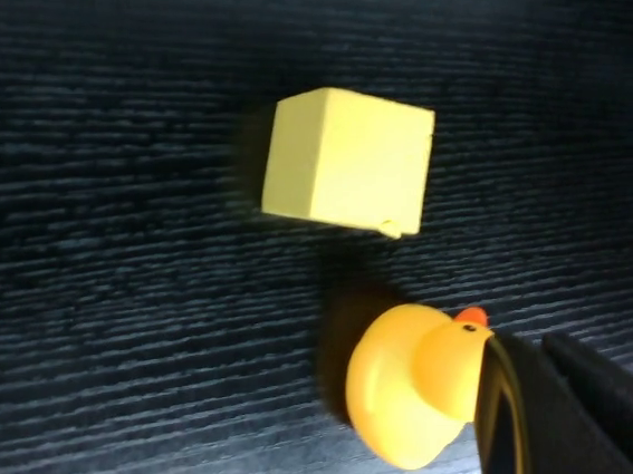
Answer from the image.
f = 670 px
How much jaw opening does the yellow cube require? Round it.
5 cm
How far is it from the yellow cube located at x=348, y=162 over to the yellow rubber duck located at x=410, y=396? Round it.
8 cm
